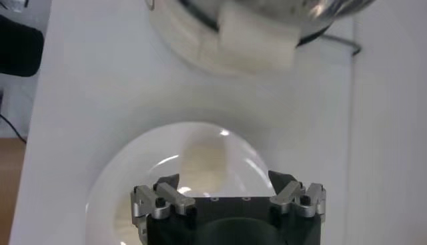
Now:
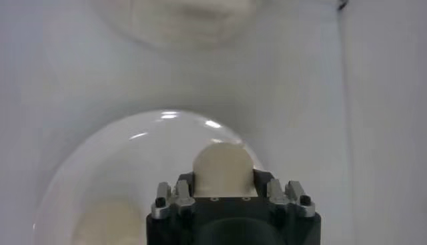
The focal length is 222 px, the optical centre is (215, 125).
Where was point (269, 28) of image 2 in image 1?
[292, 64]
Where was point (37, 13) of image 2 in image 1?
[110, 30]
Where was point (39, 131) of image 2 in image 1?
[97, 126]
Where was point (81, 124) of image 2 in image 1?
[130, 125]
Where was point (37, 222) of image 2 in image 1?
[88, 200]
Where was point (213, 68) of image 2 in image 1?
[241, 92]
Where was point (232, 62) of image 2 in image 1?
[258, 89]
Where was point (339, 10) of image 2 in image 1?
[353, 56]
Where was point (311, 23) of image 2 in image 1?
[328, 64]
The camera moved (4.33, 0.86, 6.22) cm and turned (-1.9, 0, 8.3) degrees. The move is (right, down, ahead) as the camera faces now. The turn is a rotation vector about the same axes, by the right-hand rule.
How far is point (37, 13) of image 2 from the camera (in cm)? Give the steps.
Same point in image 1: (110, 30)
Lens distortion: small
With the camera's turn undone = (110, 30) rotated by (1.9, 0, -8.3) degrees = (95, 38)
Disparity in x = 95 - 37 = 58 px
Pixels from centre = 95 - 215 = -120 px
Depth = (focal length * move right - pixels from centre * move ahead) / disparity = (222 * 4.33 - (-120) * 6.22) / 58 = (961.26 - (-746.4)) / 58 = 1707.66 / 58 = 29.4 cm
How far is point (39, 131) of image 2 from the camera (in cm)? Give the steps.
Same point in image 1: (97, 126)
Lens distortion: small
With the camera's turn undone = (97, 126) rotated by (1.9, 0, -8.3) degrees = (98, 136)
Disparity in x = 98 - 39 = 59 px
Pixels from centre = 98 - 215 = -117 px
Depth = (focal length * move right - pixels from centre * move ahead) / disparity = (222 * 4.33 - (-117) * 6.22) / 59 = (961.26 - (-727.74)) / 59 = 1689 / 59 = 28.6 cm
